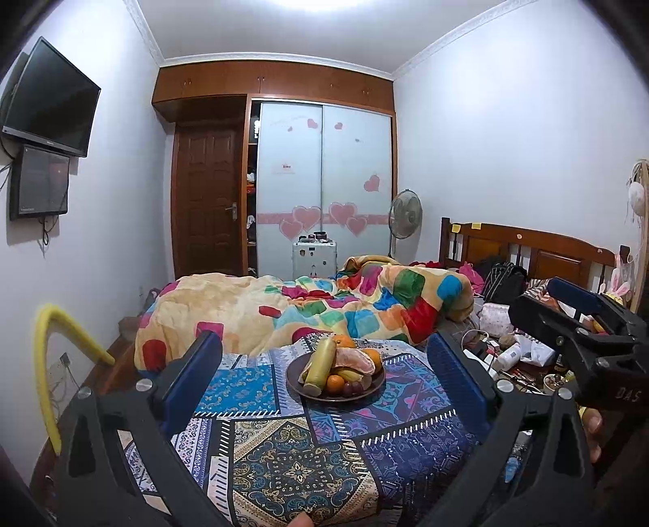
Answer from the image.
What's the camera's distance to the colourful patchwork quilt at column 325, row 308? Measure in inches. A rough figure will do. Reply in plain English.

About 36 inches.

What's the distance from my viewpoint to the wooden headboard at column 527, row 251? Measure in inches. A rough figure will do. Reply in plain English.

About 43 inches.

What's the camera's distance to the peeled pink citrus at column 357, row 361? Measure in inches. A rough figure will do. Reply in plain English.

It's 17 inches away.

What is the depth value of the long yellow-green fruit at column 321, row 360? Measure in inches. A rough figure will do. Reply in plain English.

Close to 16 inches.

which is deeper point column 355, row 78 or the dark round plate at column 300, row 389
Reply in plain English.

Point column 355, row 78 is the more distant one.

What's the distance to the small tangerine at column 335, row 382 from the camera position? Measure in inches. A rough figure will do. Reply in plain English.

I'd say 16 inches.

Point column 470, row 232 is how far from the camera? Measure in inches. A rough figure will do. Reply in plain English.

Maybe 60 inches.

